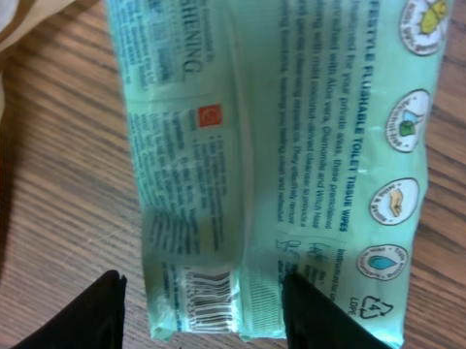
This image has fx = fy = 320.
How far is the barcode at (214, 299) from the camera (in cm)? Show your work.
Actual size ~ 1.3 cm
Endpoints: (187, 301), (231, 299)
Size in pixels = sqrt((231 - 187)**2 + (301 - 299)**2) = 44 px
Depth = focal length * actual size / size in pixels = 320 * 1.3 / 44 = 9.5 cm
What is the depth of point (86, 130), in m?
0.104
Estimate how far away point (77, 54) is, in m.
0.097
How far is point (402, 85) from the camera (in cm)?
6.1
